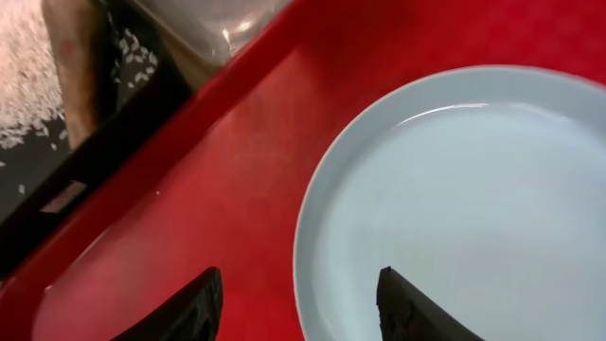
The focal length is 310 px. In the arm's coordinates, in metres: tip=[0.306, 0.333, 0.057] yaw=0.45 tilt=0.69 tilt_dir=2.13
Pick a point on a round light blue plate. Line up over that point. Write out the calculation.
Round light blue plate: pixel (454, 190)
Where the gripper would land: (312, 270)
Offset right in the picture ≈ 0.075 m
Offset up in the picture ≈ 0.039 m
Picture right, in the arm's axes = (cos(yaw), sin(yaw)) = (cos(0.45), sin(0.45)) = (0.900, 0.435)
Picture up, in the arm's axes = (-sin(yaw), cos(yaw)) = (-0.435, 0.900)
Move = offset right × picture right + offset up × picture up = 0.075 × (0.900, 0.435) + 0.039 × (-0.435, 0.900) = (0.051, 0.068) m
Goal = tip + move = (0.306, 0.333) + (0.051, 0.068) = (0.357, 0.401) m
Distance to move = √(0.051² + 0.068²) = 0.085 m
Lined up before the move (within 0.02 m)? 0.085 ≥ 0.02, so no
